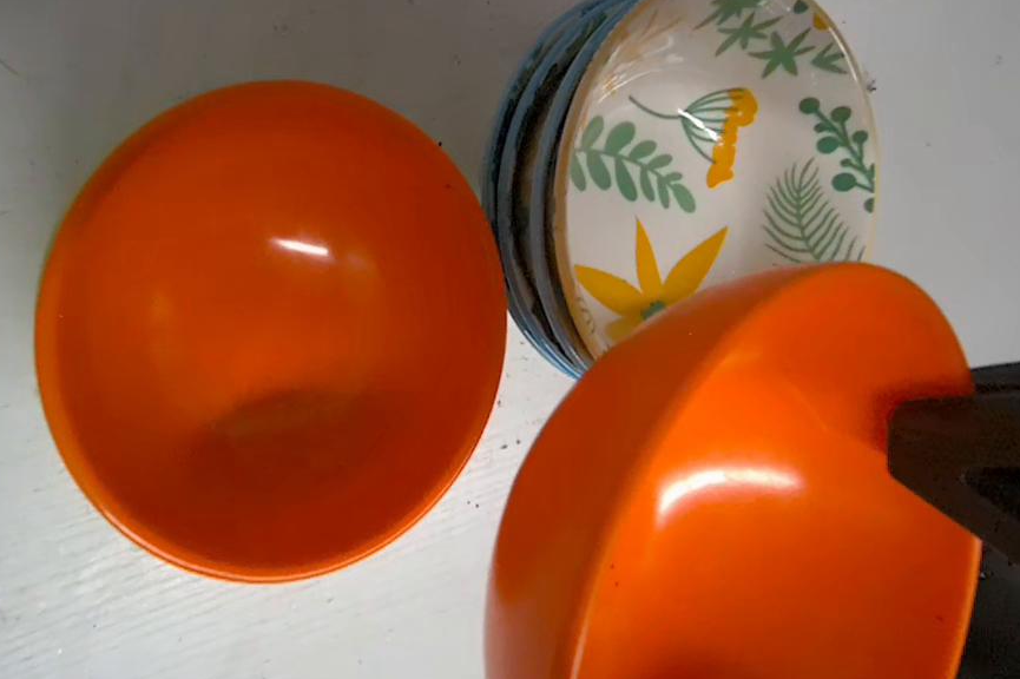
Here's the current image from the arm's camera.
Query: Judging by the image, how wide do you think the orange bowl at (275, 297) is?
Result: around 11.1 centimetres
